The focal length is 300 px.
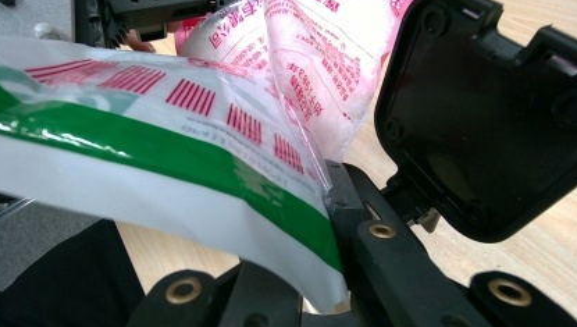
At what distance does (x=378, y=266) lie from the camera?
60 mm

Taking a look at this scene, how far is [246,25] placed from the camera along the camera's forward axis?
157 mm

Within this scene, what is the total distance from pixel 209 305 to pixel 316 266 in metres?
0.023

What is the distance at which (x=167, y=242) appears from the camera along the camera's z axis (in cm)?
24.7

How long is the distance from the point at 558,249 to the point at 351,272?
0.189m

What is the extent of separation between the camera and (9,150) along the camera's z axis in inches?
1.74

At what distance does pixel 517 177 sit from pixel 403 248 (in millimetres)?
52

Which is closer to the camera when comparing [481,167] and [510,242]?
[481,167]

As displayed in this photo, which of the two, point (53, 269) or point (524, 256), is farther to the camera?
point (53, 269)

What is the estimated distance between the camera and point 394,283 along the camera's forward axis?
0.056 meters

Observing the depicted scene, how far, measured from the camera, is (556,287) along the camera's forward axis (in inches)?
6.92

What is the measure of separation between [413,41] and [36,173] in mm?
112

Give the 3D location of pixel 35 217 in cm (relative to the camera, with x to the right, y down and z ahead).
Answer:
(-88.6, 19.0, 104.6)

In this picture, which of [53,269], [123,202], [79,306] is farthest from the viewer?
[53,269]

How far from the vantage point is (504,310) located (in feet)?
0.172

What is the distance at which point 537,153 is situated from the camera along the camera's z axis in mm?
82

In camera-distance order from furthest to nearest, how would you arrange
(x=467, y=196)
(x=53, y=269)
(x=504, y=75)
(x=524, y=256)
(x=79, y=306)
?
(x=53, y=269) > (x=79, y=306) > (x=524, y=256) > (x=467, y=196) > (x=504, y=75)

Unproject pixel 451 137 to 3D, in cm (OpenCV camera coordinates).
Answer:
(5.8, -0.9, 10.7)

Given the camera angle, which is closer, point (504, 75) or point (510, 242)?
point (504, 75)

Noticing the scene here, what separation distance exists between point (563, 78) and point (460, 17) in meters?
0.032

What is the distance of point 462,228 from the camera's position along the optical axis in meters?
0.116

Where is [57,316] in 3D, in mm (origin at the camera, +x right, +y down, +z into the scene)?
(-228, 151, 295)

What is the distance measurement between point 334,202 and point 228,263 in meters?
0.171
